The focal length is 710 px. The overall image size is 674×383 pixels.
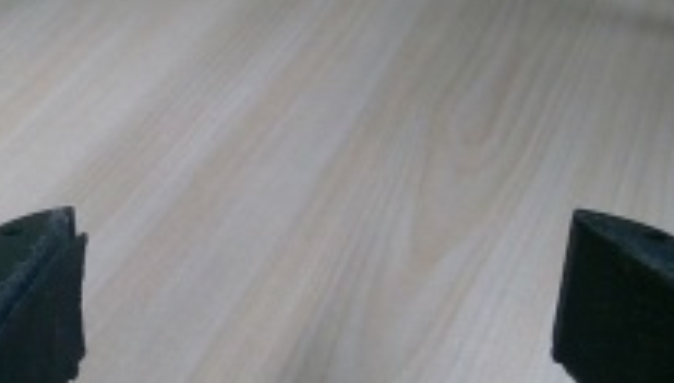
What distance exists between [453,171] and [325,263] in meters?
0.06

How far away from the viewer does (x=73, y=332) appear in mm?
95

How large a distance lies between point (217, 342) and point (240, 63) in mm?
98

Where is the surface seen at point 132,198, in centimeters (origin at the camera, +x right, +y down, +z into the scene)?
(-5.6, 0.2, 18.8)

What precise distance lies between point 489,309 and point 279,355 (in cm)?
5.9

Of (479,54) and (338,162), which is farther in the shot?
(479,54)

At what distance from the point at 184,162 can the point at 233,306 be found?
4.8 centimetres

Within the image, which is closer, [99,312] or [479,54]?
[99,312]

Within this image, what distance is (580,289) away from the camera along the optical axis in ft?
0.33

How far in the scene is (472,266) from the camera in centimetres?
20.1

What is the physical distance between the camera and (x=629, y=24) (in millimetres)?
292

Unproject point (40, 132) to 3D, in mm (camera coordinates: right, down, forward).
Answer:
(-84, -17, 194)

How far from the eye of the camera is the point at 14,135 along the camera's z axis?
7.52 inches

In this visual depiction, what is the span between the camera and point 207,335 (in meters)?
0.17

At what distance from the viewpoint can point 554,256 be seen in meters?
0.21

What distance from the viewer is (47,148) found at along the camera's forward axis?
0.19 m

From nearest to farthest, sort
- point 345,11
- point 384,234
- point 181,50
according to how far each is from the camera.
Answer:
point 384,234, point 181,50, point 345,11

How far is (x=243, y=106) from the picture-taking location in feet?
0.71

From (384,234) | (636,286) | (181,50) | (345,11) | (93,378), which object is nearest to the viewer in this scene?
(636,286)

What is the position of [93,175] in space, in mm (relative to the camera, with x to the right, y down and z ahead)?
(-67, -5, 190)

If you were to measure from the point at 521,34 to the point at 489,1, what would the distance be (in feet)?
0.06

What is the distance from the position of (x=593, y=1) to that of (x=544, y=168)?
0.10 m

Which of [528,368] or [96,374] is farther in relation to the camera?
[528,368]
